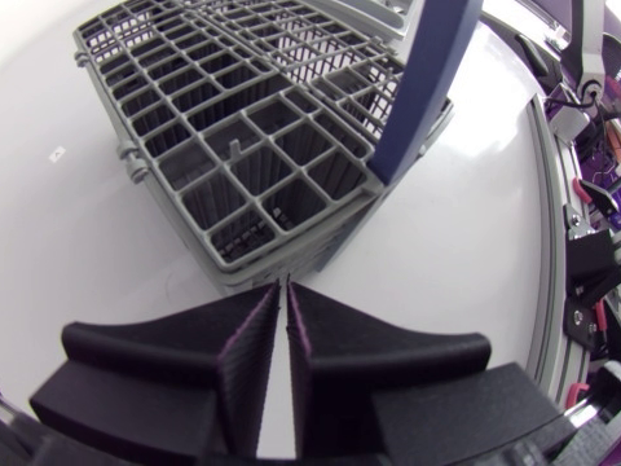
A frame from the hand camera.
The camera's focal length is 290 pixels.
(1) In the actual world, pixel (528, 155) is how far from pixel (155, 231) in cm? Format: JSON
Solution: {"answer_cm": 47.3}
(2) Give me the range from the camera to pixel (122, 203). [cm] Format: JSON
Solution: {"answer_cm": 20.1}
(3) is pixel (155, 231) further away than 10 centimetres from cam
Format: JSON
Solution: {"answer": true}
